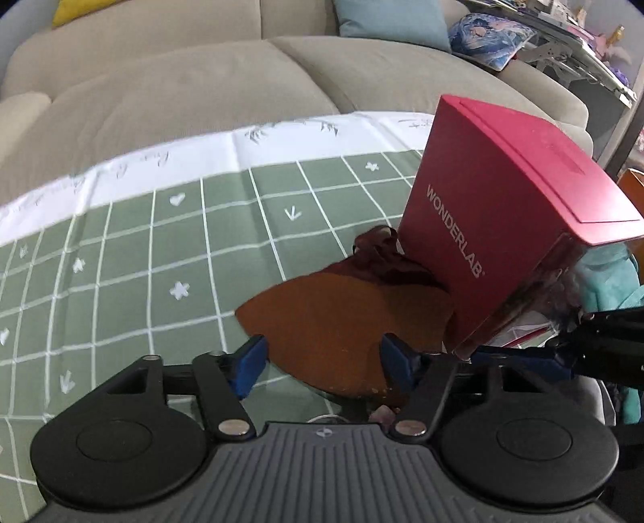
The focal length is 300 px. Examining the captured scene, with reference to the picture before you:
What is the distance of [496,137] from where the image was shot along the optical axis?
0.11 meters

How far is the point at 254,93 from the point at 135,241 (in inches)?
11.90

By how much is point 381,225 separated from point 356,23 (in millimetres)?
815

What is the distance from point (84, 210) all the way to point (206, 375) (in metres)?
0.25

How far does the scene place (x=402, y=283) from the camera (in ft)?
0.61

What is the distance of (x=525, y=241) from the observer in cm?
10.2

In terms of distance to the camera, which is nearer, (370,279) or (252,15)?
(370,279)

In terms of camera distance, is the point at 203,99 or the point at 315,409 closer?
the point at 315,409

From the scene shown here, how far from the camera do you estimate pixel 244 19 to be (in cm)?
65.7

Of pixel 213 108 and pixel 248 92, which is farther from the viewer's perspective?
pixel 248 92

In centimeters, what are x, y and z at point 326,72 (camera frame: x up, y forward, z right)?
(36.5, 47.1, 0.5)

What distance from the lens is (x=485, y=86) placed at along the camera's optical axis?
55.5 centimetres

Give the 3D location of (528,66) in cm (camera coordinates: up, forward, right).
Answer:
(74.9, 71.6, 75.4)

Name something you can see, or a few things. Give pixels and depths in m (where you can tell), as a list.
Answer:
- brown drawstring pouch (346, 322): 0.173 m
- green checked tablecloth (161, 261): 0.192 m
- red-lidded clear box (503, 225)

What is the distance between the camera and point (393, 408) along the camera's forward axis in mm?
129

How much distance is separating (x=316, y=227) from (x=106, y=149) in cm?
30.2

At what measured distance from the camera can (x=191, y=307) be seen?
0.570 feet

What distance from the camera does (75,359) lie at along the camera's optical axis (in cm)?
14.0
